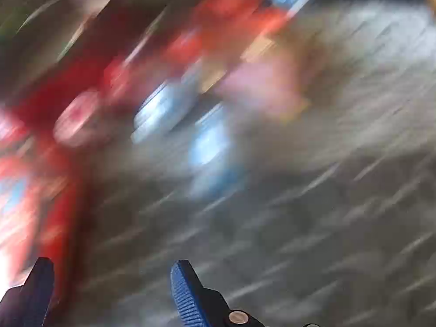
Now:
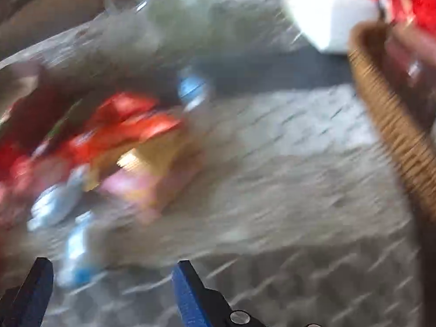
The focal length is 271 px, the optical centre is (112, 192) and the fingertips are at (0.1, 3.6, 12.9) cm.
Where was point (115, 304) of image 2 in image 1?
[262, 218]
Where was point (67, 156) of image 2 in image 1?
[170, 58]
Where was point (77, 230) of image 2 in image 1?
[200, 135]
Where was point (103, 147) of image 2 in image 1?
[211, 47]
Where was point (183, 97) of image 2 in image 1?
[280, 5]
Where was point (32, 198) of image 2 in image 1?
[132, 107]
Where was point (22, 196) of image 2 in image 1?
[119, 105]
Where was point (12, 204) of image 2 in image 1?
[108, 115]
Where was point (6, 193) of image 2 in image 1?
[99, 104]
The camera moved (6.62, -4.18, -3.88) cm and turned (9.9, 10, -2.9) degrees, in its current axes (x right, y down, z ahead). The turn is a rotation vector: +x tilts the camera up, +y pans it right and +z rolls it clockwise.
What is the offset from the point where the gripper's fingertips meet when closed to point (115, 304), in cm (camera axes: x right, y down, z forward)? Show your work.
Same point in image 1: (262, 218)
Lens distortion: too large to triangulate
Depth by eye ≈ 21.3 cm
Right of the camera ≈ 0.3 cm
Down from the camera ≈ 9.3 cm
From the fingertips = (right, down, depth) - fingertips = (0.3, 9.3, 21.3) - (0.1, 3.6, 12.9) = (0.2, 5.7, 8.4) cm
Is that point where the fingertips would close? no
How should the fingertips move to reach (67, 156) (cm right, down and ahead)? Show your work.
Same point in image 1: (170, 58)
Lens distortion: too large to triangulate
Depth by eye ≈ 29.7 cm
Right of the camera ≈ -5.0 cm
Down from the camera ≈ -4.1 cm
From the fingertips = (right, down, depth) - fingertips = (-5.0, -4.1, 29.7) - (0.1, 3.6, 12.9) = (-5.1, -7.7, 16.8) cm
Is that point where the fingertips would close? no
